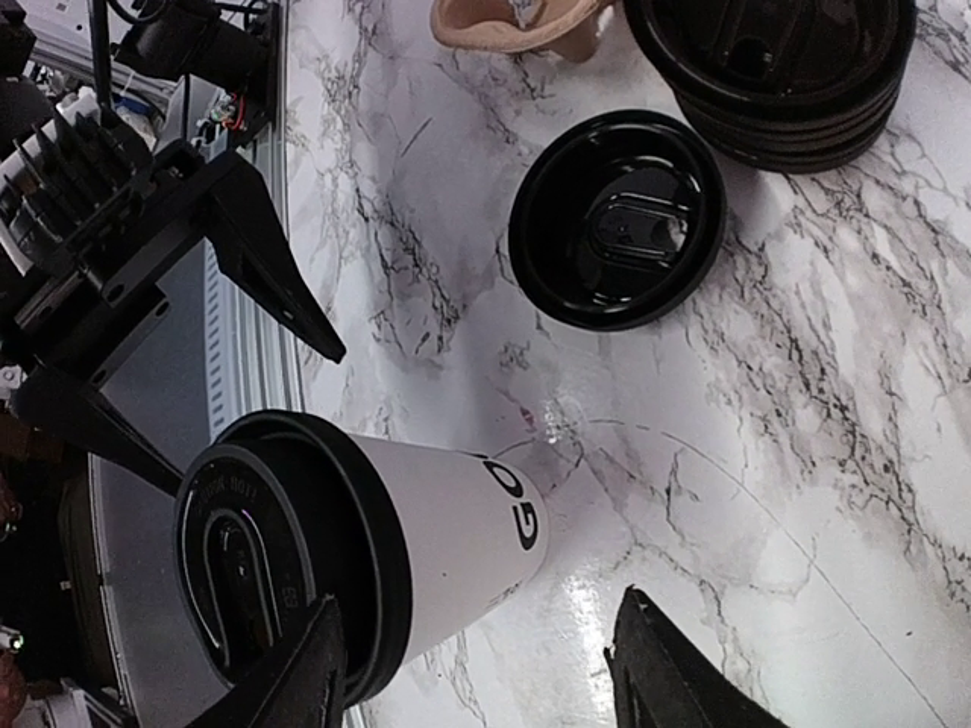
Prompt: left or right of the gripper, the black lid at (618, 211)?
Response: Right

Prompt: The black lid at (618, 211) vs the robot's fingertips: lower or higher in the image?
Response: Higher

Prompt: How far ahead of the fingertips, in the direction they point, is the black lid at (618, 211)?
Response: Roughly 143 millimeters

